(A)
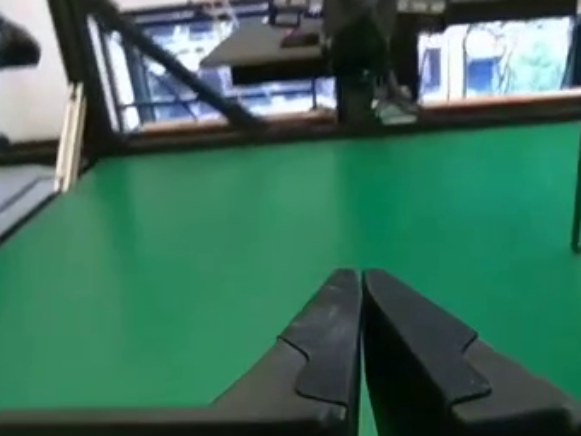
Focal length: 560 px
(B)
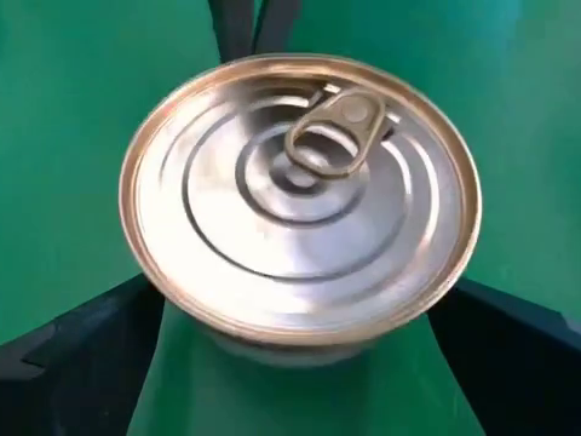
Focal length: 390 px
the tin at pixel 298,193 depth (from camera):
90 mm
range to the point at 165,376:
111 mm
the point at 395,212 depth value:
89 mm
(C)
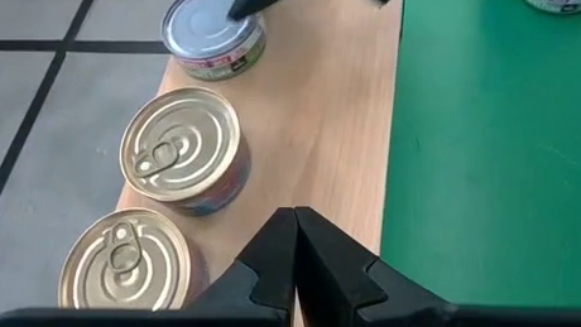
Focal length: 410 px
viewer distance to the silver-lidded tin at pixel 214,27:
309 mm
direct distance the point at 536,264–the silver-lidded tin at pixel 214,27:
340 mm
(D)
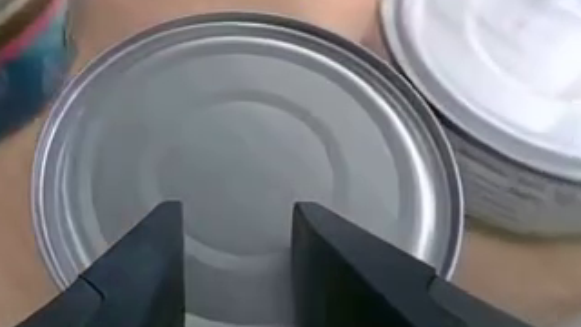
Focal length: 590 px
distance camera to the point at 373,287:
75 mm
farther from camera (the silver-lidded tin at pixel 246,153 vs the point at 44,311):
the silver-lidded tin at pixel 246,153
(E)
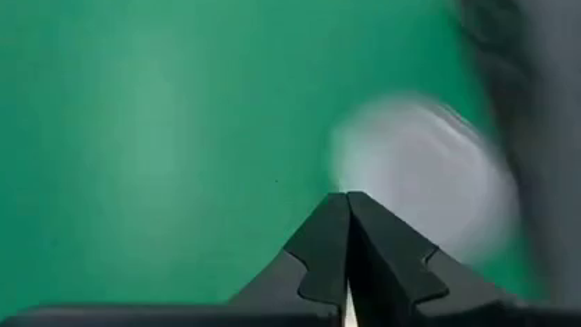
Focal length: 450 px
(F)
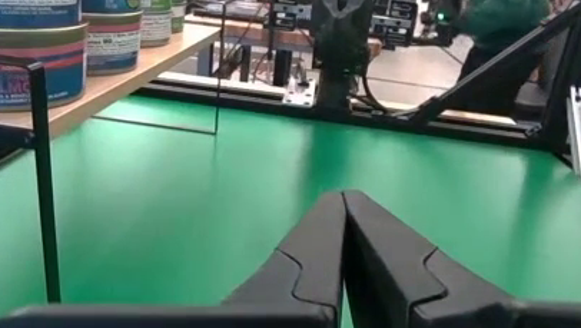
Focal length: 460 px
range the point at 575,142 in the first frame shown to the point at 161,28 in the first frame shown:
3041 mm
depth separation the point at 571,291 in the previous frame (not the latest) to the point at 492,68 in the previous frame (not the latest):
44 mm
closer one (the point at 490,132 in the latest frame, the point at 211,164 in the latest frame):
the point at 211,164 in the latest frame
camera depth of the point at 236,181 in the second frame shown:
92 mm
